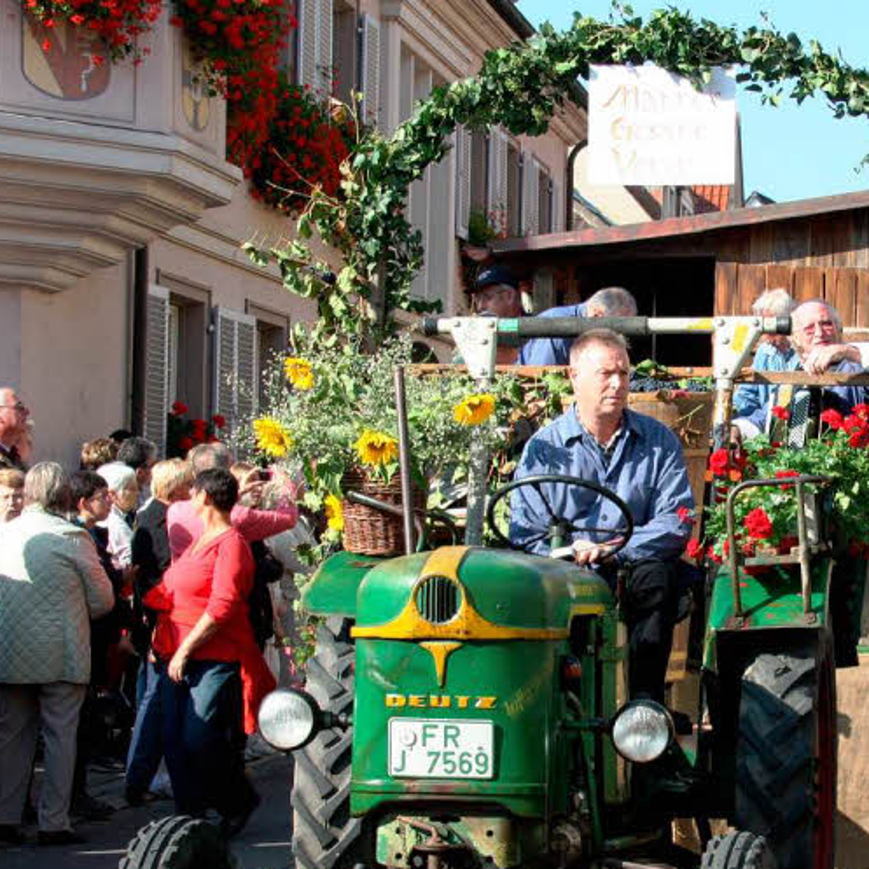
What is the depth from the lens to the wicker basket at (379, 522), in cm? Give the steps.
Edge pixels: (343, 511), (425, 511)
Physical size across the line of sight: about 25.1 cm
Size in pixels = 425 - 343 = 82 px
Focal length: about 2010 px
Distance from the camera = focal length * physical size / size in pixels = 2010 * 25.1 / 82 = 615.3 cm
